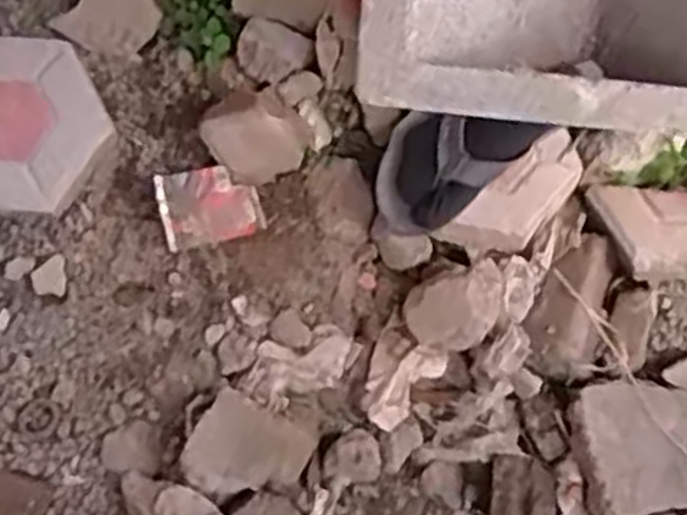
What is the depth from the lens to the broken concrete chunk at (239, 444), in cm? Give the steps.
Opposite edges: (192, 427), (297, 481)
Actual span parallel to the image plane ~ 12.4 cm
Span in the image = sqrt((297 - 192)**2 + (481 - 427)**2) = 118 px
Focal length ~ 920 px
Depth = focal length * actual span / span in the image = 920 * 12.4 / 118 = 96.7 cm
